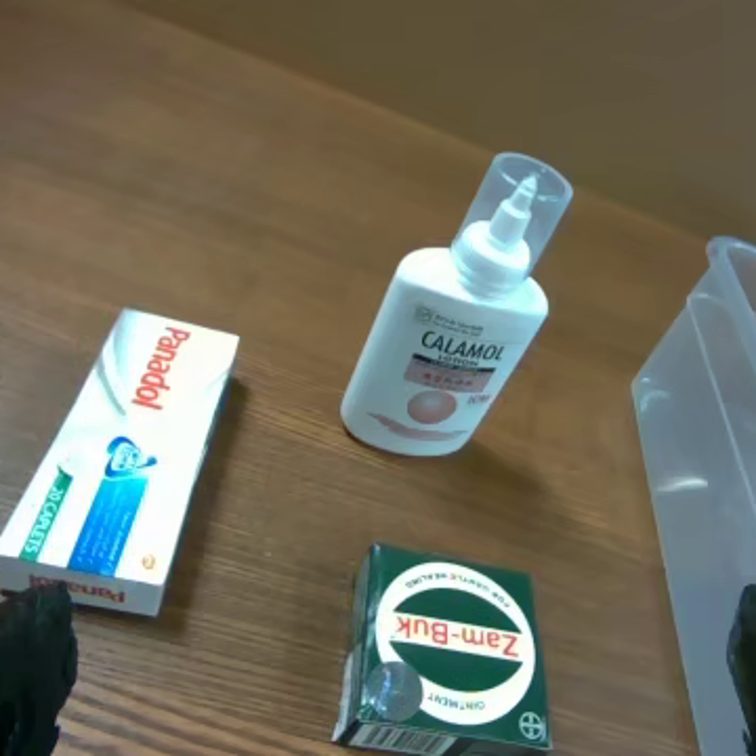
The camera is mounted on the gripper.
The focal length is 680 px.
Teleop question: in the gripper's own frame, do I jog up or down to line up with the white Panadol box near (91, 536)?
Down.
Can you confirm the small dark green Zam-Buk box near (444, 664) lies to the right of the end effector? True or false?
True.
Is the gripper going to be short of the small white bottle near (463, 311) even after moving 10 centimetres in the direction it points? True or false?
True.
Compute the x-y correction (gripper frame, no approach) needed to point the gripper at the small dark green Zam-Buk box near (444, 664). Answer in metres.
0.01 metres right; 0.11 metres down.
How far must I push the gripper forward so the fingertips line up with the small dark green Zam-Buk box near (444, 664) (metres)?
Approximately 0.09 metres.
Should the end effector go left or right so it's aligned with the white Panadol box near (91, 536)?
Left.
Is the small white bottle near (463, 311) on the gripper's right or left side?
Right.
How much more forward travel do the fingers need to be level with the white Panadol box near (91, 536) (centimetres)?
Approximately 10 centimetres.
